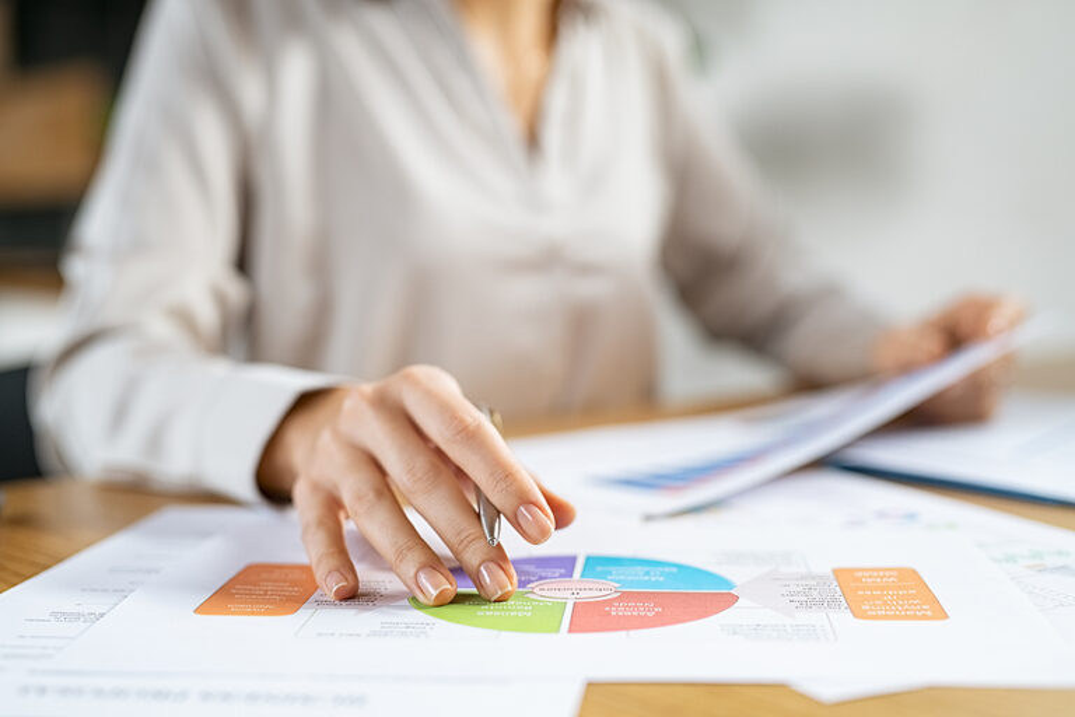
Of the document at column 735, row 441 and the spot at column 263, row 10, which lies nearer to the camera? the document at column 735, row 441
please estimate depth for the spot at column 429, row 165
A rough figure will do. around 95 centimetres
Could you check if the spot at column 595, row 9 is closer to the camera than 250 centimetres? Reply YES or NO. YES
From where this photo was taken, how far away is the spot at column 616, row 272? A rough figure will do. around 106 centimetres
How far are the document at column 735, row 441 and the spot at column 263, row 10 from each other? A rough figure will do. around 41 centimetres
